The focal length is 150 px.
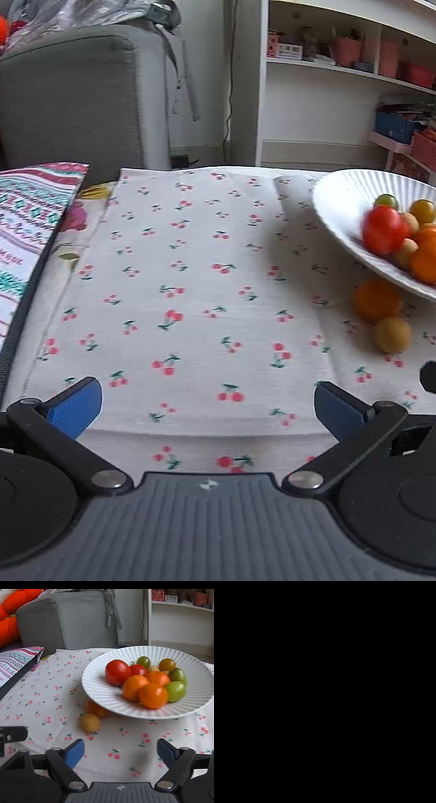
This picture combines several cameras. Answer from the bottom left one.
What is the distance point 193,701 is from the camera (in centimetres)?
17.1

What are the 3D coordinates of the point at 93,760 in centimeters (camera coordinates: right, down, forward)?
(-1.7, 7.5, 16.5)

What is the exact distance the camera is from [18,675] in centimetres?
36.3

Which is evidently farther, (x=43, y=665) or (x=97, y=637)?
(x=97, y=637)

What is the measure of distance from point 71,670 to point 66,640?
0.490 ft

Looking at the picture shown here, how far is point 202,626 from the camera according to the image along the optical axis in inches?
39.66

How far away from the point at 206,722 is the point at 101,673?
18.8cm

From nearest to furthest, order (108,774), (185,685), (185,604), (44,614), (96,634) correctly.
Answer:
(108,774) → (185,685) → (44,614) → (96,634) → (185,604)

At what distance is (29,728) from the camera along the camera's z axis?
0.718 ft

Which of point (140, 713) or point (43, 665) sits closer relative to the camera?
point (140, 713)

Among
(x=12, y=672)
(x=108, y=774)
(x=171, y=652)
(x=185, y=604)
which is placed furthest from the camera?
(x=185, y=604)

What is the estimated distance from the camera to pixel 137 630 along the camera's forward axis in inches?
45.07

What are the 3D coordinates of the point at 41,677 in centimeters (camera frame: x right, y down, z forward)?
(-16.4, -4.7, 35.1)

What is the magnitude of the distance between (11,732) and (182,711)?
0.196 m

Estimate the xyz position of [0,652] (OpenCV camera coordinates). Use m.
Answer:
(-0.459, -0.195, 0.508)

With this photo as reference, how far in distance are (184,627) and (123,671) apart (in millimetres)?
1190

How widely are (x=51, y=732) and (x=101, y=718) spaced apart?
7.9 centimetres

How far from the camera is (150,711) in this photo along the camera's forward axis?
167 mm

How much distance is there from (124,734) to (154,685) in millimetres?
73

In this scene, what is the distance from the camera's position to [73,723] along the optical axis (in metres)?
0.217

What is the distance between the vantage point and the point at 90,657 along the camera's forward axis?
0.394m

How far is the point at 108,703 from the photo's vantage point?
0.183 meters

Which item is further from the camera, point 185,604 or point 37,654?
point 185,604
